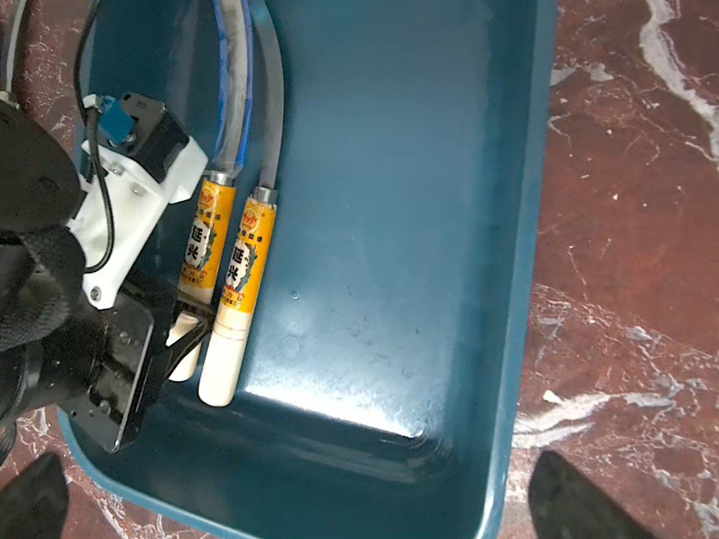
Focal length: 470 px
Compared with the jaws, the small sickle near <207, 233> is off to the left.
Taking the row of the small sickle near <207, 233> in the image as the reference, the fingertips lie below it.
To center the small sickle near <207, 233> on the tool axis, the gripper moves 57 millimeters to the left and 55 millimeters down.
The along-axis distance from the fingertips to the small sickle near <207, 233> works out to 196 millimeters.
